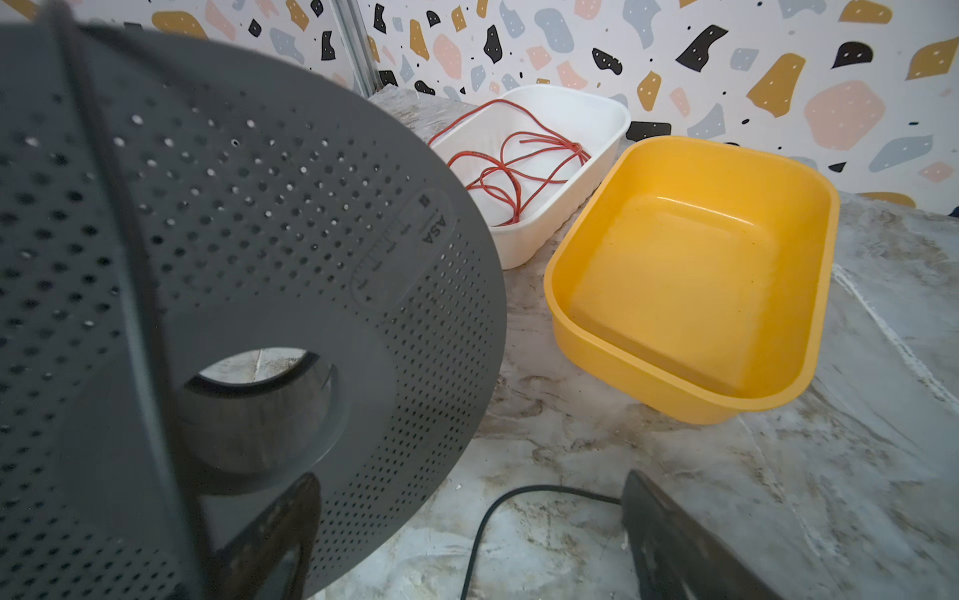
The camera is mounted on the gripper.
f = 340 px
- Is the target, the dark grey perforated spool seen at <281, 184>, left or right of where the fingers are?
- Hmm, left.
- How far must you still advance to be level with the yellow plastic tub seen at <687, 271> (millimeters)?
- 223 millimetres along the approach axis.
- State the lateral offset of the yellow plastic tub seen at <687, 271> with respect to the gripper tips. Report lengths in millimeters.
- From here, 202 millimetres to the right.
- Shift needed to aim at the white tub seen at <591, 119>, excluding any forward motion (millimeters)?
- 150 millimetres to the right and 82 millimetres up, roughly.
- What's the vertical misalignment between the gripper heading and the dark grey perforated spool seen at <281, 184>, seen in the wrist cam (millimeters)?
- Offset is 73 millimetres up.
- What's the forward offset of the dark grey perforated spool seen at <281, 184> from the fingertips along the tool axis (millimeters)?
- I'd say 27 millimetres.
- how much further does the gripper need to advance to be level with the white tub seen at <591, 119>
Report lengths in millimeters.
- About 389 millimetres.
